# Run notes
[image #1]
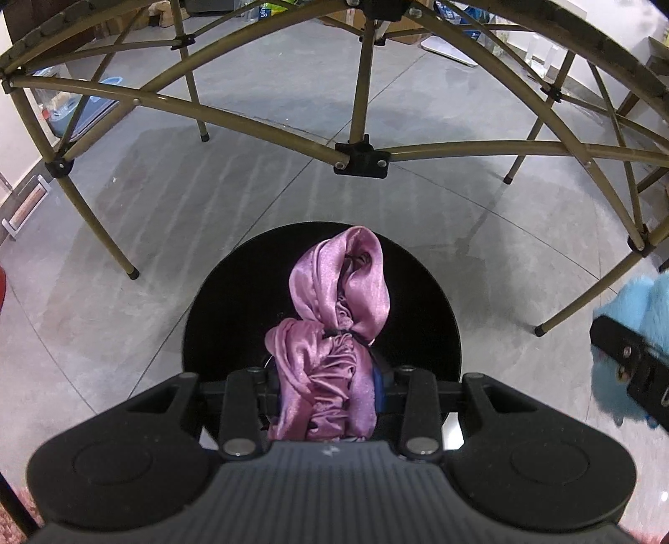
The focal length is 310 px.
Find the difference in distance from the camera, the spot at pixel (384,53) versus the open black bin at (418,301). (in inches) About 32.2 inches
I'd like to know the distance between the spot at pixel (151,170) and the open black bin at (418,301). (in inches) About 29.6 inches
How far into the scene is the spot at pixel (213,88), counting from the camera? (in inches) About 35.3 inches
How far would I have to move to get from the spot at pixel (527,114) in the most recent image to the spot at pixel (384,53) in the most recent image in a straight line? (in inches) About 26.2 inches
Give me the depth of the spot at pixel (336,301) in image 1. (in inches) About 5.3 inches
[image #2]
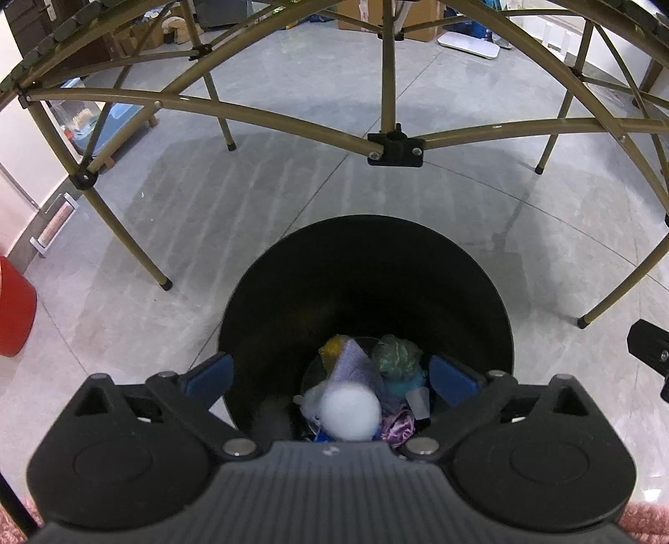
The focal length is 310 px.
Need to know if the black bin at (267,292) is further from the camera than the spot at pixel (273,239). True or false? False
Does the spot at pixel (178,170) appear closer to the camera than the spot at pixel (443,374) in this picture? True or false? False
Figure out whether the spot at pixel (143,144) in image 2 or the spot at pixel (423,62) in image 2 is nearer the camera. The spot at pixel (143,144) in image 2
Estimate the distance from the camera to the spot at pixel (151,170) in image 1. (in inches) About 27.0 inches
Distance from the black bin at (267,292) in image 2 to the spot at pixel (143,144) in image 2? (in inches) About 38.4 inches
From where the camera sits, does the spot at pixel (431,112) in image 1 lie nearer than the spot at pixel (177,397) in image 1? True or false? False
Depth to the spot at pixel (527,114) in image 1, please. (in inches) About 38.5 inches
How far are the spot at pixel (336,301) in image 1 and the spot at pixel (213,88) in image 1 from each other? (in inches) About 43.6 inches
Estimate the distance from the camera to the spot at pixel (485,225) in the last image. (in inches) About 23.3 inches
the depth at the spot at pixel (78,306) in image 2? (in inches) About 22.6 inches
